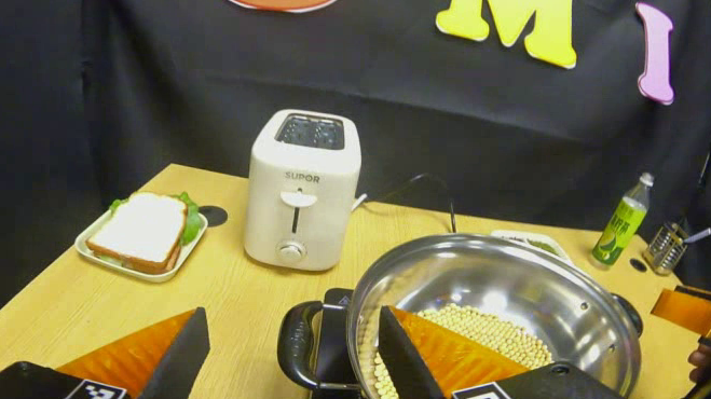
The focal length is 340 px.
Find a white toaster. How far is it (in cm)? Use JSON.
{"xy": [305, 151], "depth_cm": 37.0}
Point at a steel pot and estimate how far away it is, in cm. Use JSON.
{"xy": [474, 270], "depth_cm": 30.6}
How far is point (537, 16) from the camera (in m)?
0.544
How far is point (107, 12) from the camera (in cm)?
54.7
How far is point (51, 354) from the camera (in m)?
0.212
